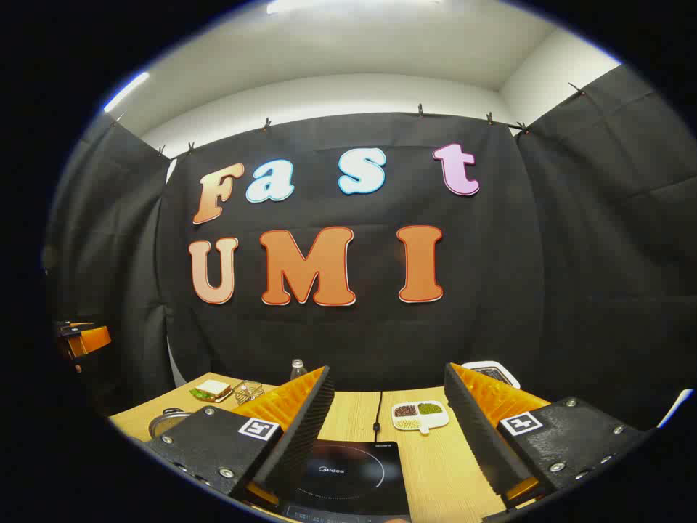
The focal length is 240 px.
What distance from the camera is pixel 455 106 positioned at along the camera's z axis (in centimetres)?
91.3

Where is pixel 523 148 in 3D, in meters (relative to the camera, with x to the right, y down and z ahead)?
(0.848, -0.669, 0.788)

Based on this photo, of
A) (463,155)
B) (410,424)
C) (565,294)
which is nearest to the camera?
(410,424)

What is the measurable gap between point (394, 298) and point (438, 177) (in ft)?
1.871

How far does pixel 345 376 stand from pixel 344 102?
4.888 ft

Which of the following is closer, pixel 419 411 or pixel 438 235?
pixel 419 411

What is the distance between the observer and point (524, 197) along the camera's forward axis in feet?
2.488

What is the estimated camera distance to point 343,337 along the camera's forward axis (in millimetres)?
815

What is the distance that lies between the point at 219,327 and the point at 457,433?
3.262 feet

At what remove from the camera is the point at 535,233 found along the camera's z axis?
0.737 metres

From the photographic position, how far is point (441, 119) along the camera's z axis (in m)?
0.865

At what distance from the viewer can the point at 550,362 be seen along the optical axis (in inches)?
22.66

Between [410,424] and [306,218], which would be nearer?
[410,424]

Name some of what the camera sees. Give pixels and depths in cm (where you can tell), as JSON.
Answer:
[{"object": "pot", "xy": [168, 421]}, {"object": "black induction cooktop", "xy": [346, 476]}, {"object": "sandwich plate", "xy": [211, 390], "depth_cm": 58.2}]

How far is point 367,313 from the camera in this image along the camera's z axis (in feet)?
2.666

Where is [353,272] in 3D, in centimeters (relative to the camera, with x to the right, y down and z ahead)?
(1.9, 4.5, 82.8)

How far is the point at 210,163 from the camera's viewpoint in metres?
0.972

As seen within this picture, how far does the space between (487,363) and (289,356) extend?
2.332 ft
